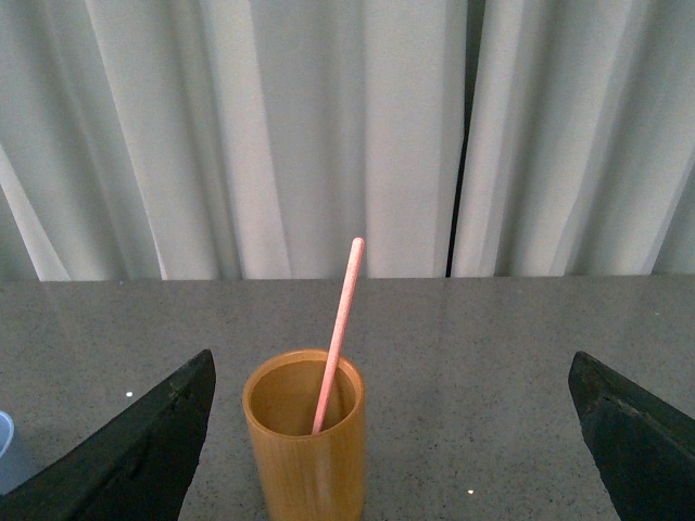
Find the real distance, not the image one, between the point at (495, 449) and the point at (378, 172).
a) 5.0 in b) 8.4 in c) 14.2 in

c

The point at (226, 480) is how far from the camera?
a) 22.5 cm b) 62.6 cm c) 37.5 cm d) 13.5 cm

c

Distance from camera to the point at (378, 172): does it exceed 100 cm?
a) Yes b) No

b

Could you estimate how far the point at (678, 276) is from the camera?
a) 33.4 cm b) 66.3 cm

b

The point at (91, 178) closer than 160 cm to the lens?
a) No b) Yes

b

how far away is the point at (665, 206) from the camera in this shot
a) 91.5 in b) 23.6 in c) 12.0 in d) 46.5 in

b

